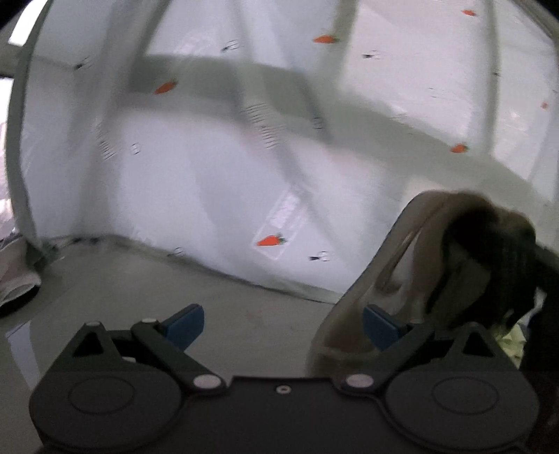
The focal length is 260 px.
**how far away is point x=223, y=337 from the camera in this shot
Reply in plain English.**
Seen from the camera, point x=223, y=337 lies at a depth of 44.2 centimeters.

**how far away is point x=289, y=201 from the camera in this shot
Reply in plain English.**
Seen from the camera, point x=289, y=201 lies at a depth of 63.5 centimeters.

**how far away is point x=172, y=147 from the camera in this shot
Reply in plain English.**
Seen from the camera, point x=172, y=147 lies at a depth of 58.5 centimeters.

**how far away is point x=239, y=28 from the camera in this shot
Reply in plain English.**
Seen from the camera, point x=239, y=28 lies at a depth of 49.0 centimeters.

